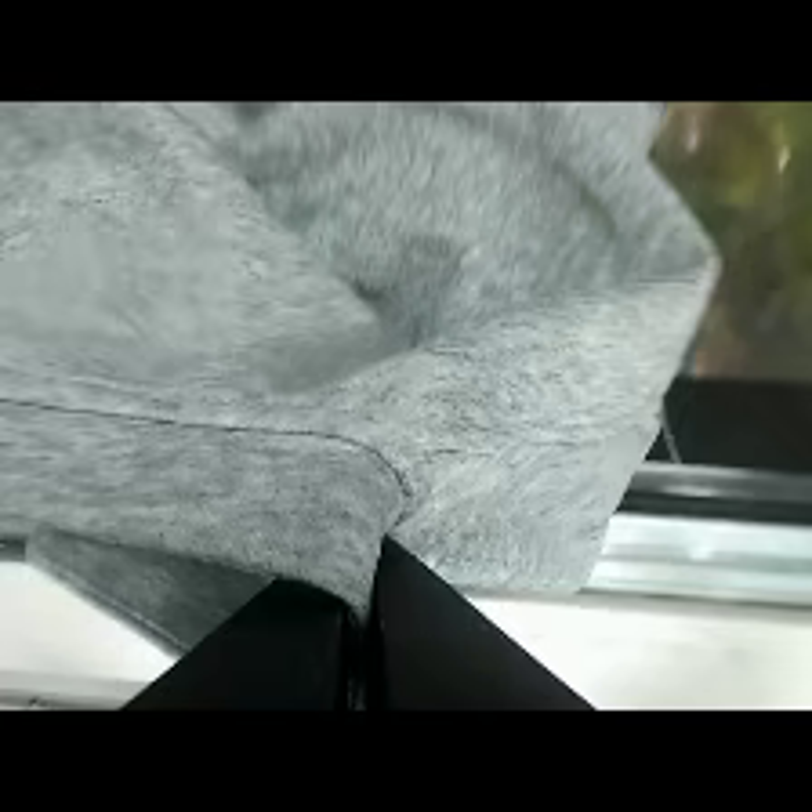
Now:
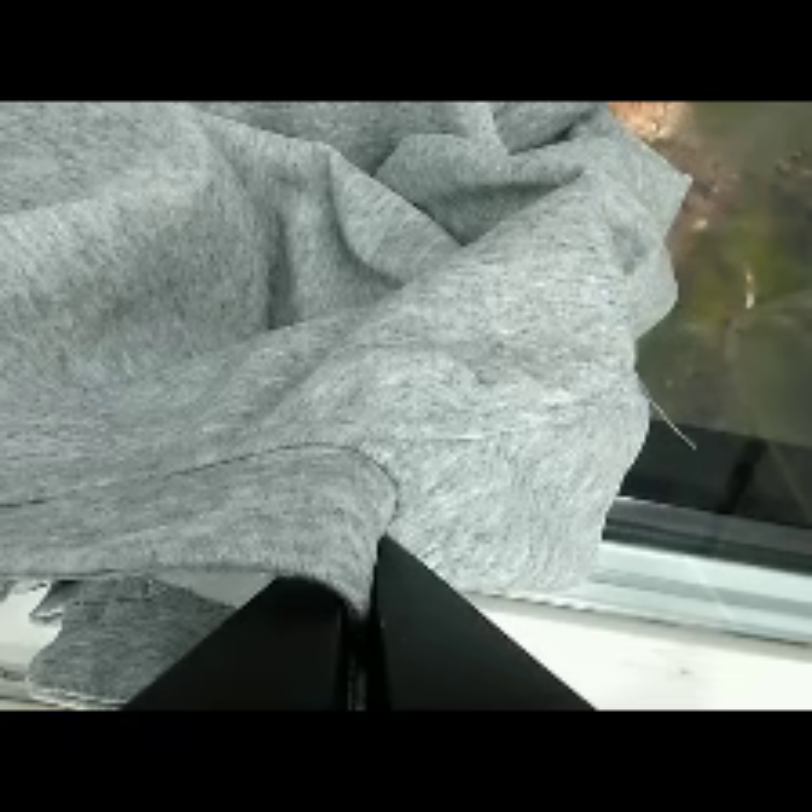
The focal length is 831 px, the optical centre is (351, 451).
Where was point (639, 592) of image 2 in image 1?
[674, 568]
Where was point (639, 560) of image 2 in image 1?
[668, 531]
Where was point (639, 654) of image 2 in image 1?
[685, 637]
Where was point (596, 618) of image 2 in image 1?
[630, 600]
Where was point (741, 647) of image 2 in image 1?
[802, 619]
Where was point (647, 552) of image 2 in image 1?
[675, 522]
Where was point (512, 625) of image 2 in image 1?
[539, 616]
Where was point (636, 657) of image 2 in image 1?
[682, 641]
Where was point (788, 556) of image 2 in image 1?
out of view
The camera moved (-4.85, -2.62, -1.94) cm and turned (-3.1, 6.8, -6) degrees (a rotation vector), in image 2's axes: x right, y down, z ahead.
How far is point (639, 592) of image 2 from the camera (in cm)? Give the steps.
In image 1: (674, 568)
Lens distortion: small
Without the rotation = (674, 568) rotated by (3.1, -6.8, 6) degrees = (552, 546)
Shift in x = 552 − 639 = -87 px
Pixels from centre = 552 − 351 = 201 px
Depth = (focal length × move right − pixels from centre × move ahead) / shift = (831 × (-4.85) − 201 × (-1.94)) / (-87) = (-4030.35 − (-389.94)) / (-87) = -3640.41 / (-87) = 41.8 cm
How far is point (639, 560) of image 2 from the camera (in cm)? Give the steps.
In image 1: (668, 531)
Lens distortion: small
Without the rotation = (668, 531) rotated by (3.1, -6.8, 6) degrees = (551, 510)
Shift in x = 551 − 639 = -88 px
Pixels from centre = 551 − 351 = 200 px
Depth = (focal length × move right − pixels from centre × move ahead) / shift = (831 × (-4.85) − 200 × (-1.94)) / (-88) = (-4030.35 − (-388)) / (-88) = -3642.35 / (-88) = 41.4 cm
